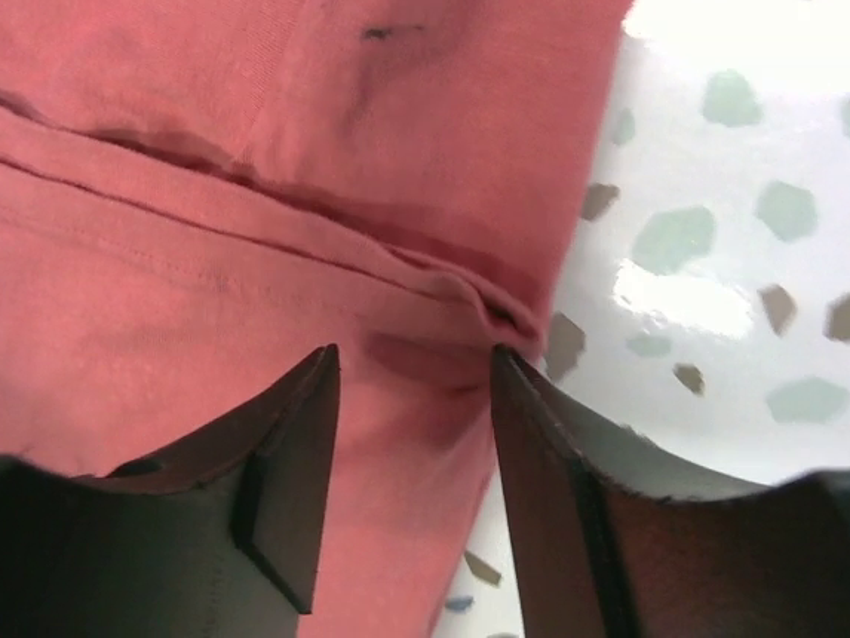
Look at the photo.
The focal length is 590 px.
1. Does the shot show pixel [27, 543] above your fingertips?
no
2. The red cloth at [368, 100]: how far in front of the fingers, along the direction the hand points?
4.5 centimetres
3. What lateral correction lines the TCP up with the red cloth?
1.1 centimetres to the left
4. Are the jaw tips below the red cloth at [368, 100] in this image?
yes
